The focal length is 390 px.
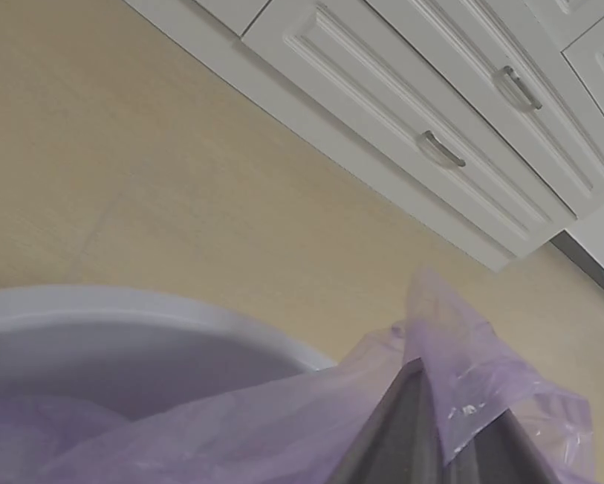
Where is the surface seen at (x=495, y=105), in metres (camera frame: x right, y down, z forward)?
(0.327, -0.235, 0.577)

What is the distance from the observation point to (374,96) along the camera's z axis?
0.615m

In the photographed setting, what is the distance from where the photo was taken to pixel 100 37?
50.4 centimetres

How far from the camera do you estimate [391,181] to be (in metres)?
0.749

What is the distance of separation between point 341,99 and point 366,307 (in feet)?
1.133

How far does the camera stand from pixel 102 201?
0.399 m

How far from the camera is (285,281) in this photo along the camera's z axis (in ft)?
1.635

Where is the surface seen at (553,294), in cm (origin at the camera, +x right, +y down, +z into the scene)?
(83.1, 21.4, 113.0)

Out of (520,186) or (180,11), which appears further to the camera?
(520,186)

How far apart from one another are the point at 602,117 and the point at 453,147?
0.311m

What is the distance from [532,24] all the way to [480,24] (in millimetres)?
90

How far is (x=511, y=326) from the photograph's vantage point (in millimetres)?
801

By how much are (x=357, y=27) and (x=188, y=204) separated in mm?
358

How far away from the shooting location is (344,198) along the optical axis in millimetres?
688

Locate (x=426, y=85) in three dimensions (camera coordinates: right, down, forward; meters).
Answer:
(0.198, -0.261, 0.581)

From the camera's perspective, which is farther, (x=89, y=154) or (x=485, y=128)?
(x=485, y=128)

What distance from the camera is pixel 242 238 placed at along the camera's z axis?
1.625 ft

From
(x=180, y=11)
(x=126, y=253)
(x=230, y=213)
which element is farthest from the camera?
(x=180, y=11)

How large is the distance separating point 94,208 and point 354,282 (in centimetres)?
35.0

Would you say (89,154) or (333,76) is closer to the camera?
(89,154)

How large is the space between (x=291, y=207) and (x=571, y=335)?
1022 millimetres

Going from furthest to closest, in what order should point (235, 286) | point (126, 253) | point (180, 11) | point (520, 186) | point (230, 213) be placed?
point (520, 186)
point (180, 11)
point (230, 213)
point (235, 286)
point (126, 253)

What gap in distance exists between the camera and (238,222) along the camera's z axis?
50.4 cm
